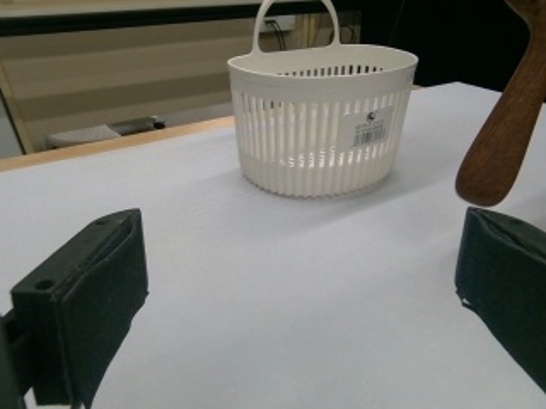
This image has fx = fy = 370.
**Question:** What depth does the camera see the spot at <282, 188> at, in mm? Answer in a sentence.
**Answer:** The range from the camera to the spot at <282, 188> is 310mm.

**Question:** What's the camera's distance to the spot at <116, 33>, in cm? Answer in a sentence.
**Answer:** From where the picture was taken, the spot at <116, 33> is about 122.3cm away.

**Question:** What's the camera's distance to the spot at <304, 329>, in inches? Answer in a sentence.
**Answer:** The camera is separated from the spot at <304, 329> by 7.8in.

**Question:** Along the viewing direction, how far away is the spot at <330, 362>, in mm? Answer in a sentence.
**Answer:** In this image, the depth of the spot at <330, 362> is roughly 181mm.

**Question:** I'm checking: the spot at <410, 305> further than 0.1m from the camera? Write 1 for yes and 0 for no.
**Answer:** 1

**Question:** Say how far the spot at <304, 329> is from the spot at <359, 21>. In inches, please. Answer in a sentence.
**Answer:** distance from the spot at <304, 329> to the spot at <359, 21> is roughly 62.9in

